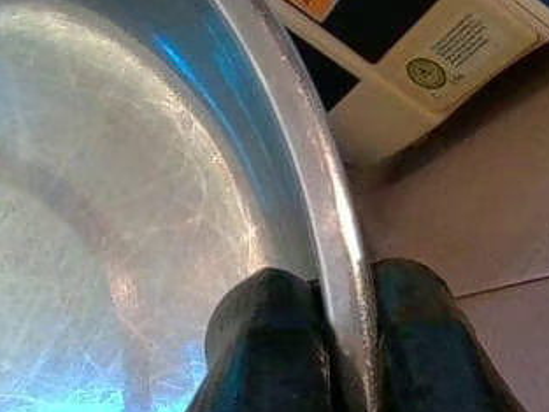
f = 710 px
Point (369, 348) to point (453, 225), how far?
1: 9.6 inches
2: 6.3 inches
1
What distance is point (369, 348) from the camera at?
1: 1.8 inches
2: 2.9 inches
2
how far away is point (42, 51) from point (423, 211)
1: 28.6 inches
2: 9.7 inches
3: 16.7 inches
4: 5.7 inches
2
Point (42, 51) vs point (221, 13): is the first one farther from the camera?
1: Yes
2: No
1
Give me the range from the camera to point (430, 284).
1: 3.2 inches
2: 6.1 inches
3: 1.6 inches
1
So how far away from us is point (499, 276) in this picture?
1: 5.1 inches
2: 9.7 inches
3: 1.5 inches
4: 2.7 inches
2
